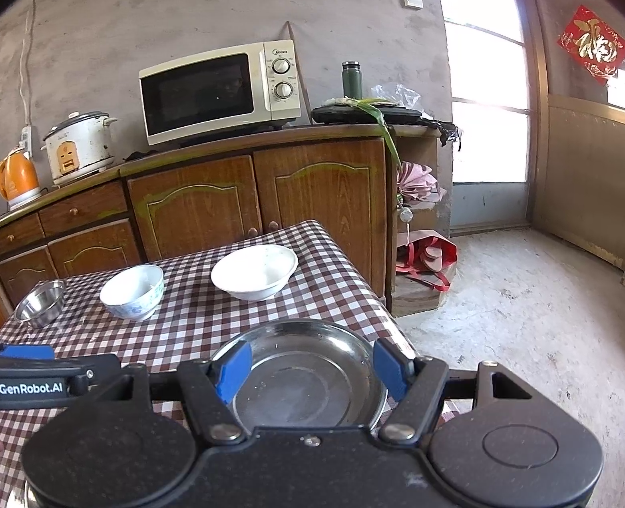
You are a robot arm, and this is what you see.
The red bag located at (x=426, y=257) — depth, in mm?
1124 millimetres

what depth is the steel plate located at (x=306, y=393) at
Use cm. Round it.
31 centimetres

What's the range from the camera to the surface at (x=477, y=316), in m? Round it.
1.02 metres

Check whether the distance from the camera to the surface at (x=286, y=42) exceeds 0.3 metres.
yes

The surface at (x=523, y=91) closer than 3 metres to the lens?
yes

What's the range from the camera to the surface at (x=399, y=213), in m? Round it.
0.87 metres

